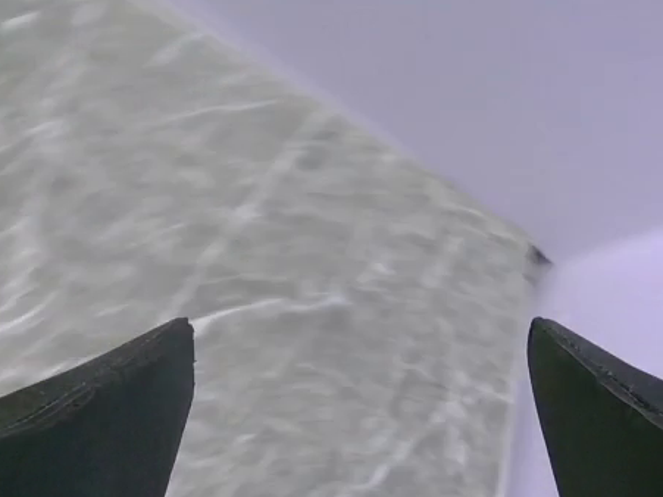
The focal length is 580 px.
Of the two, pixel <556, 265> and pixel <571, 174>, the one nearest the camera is pixel <571, 174>.
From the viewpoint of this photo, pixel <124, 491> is 4 in away.
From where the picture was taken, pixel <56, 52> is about 20 in away.
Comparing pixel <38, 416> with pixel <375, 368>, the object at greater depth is pixel <375, 368>.
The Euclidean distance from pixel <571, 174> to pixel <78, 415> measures 24 in.
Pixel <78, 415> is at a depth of 4 in.
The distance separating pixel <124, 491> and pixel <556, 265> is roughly 29 in.
